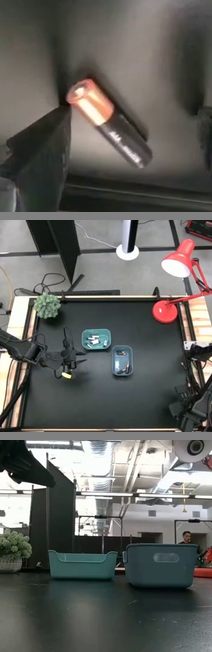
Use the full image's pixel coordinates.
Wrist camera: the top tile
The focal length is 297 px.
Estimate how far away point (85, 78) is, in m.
0.11
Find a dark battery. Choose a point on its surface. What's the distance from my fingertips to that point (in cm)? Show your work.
Where the fingertips would meet: pixel (131, 119), depth ~ 10.9 cm
Dark battery: pixel (111, 127), depth ~ 10.3 cm
Forward = object depth - fingertip depth = 10.3 - 10.9 = -0.6 cm
Right of the fingertips ~ -0.8 cm
Down from the fingertips ~ 0.2 cm
Distance = sqrt(forward**2 + right**2 + down**2) = sqrt((-0.6)**2 + (-0.8)**2 + 0.2**2) = 1.0 cm
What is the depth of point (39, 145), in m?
0.07
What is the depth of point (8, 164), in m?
0.06
